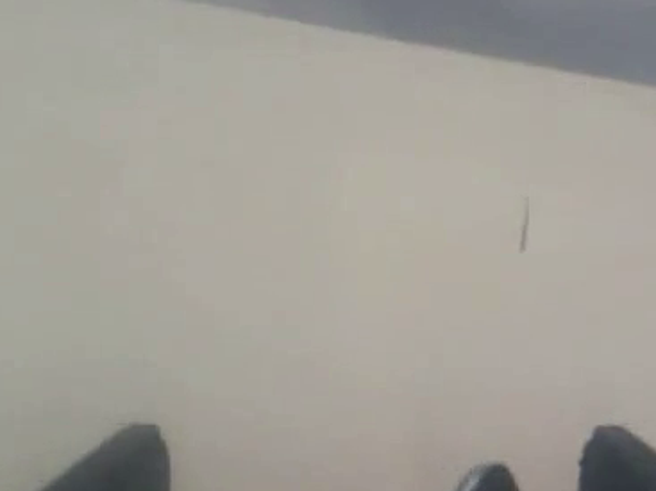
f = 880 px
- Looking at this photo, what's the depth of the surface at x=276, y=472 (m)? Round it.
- Looking through the camera, the surface at x=276, y=472 is about 0.21 metres away.
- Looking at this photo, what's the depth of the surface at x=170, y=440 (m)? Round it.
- Looking through the camera, the surface at x=170, y=440 is about 0.21 metres away.
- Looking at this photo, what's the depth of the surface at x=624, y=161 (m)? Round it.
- Looking through the camera, the surface at x=624, y=161 is about 0.30 metres away.
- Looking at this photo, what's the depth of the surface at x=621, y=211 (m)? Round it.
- Looking through the camera, the surface at x=621, y=211 is about 0.29 metres away.
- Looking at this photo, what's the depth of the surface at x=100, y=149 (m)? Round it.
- Looking through the camera, the surface at x=100, y=149 is about 0.25 metres away.
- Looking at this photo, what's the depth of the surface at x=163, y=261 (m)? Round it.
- Looking through the camera, the surface at x=163, y=261 is about 0.24 metres away.
